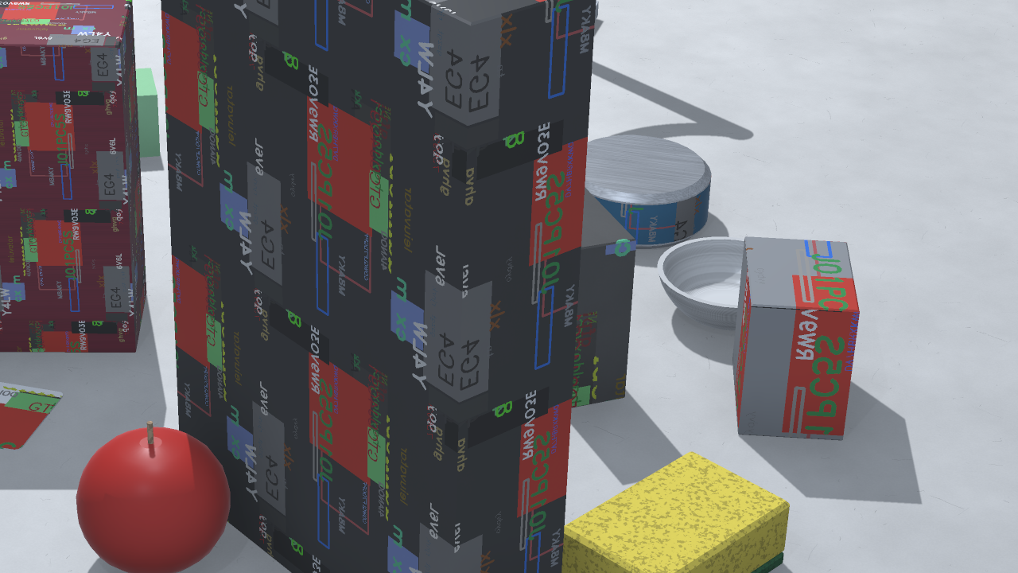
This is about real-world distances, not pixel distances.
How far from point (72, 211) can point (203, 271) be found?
163 mm

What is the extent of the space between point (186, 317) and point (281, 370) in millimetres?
71

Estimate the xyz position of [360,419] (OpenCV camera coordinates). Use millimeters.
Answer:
(-60, 54, 887)

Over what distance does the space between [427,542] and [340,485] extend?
0.057m

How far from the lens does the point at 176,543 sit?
935 millimetres

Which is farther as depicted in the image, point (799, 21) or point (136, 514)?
point (799, 21)

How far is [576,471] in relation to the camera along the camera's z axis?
1.048m

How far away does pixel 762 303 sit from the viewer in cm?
104.7

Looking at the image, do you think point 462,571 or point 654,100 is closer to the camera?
point 462,571

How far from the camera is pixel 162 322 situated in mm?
1156

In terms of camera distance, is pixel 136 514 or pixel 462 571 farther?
pixel 136 514

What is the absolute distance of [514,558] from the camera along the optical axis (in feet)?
2.921

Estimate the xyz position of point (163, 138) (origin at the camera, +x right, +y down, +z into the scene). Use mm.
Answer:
(-212, -91, 1351)

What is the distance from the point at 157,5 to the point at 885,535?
2.424 ft

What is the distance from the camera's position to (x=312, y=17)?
82.8 centimetres

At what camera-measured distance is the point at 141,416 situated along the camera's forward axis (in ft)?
3.530

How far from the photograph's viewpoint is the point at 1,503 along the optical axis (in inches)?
39.69
